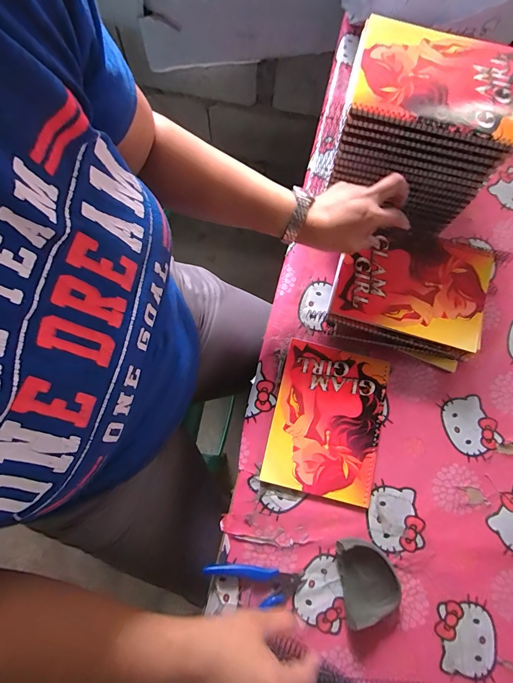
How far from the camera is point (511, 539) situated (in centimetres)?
43.5

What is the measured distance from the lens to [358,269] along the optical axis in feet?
1.53

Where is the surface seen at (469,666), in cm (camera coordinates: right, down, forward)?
(25.3, 38.6, 40.0)

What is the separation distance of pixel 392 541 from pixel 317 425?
0.559 ft

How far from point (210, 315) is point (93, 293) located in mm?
281

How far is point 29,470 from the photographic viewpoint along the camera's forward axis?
21.1 centimetres

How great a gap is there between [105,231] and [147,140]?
0.599ft

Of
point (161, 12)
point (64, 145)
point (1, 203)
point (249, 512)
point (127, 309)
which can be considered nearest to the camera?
point (1, 203)

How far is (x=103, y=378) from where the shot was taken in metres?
0.25

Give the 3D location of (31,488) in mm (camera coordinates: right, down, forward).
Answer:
(-143, 93, 213)

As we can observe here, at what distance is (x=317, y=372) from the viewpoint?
1.565ft

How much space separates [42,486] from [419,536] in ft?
1.44

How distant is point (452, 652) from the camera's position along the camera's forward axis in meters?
0.40

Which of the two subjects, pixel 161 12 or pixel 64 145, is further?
pixel 161 12

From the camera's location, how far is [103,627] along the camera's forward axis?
0.30 metres

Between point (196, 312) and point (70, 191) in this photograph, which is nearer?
point (70, 191)

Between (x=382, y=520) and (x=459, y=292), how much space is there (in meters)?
0.32

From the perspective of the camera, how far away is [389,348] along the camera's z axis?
0.49m

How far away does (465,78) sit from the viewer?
0.40 metres

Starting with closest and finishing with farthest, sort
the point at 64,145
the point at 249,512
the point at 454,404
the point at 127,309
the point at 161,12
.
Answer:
the point at 64,145 < the point at 127,309 < the point at 249,512 < the point at 454,404 < the point at 161,12

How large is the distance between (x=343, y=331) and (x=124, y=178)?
13.60 inches

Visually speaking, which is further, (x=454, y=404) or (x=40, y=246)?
(x=454, y=404)

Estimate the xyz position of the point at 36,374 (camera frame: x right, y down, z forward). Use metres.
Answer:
(-0.137, 0.020, 0.209)
